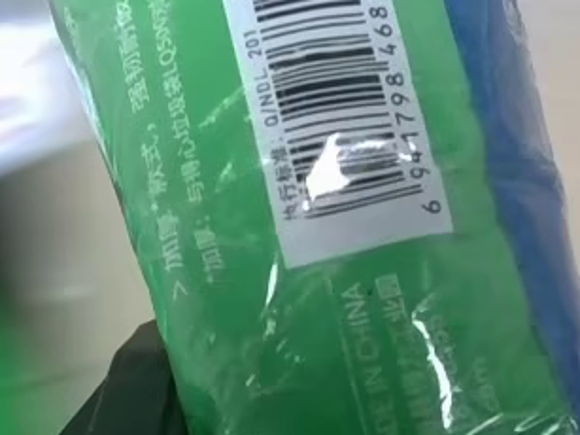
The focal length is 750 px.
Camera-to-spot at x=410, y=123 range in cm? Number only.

6.3

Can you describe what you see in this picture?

A shiny green and blue plastic package with a white barcode label and Chinese text fills most of the view, in front of a blurry, pale background.

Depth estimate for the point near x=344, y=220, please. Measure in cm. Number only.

6.1

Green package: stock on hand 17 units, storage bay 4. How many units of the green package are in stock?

17 units

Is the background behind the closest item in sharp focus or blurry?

It's blurry.

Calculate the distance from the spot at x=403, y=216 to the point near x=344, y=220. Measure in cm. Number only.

0.5

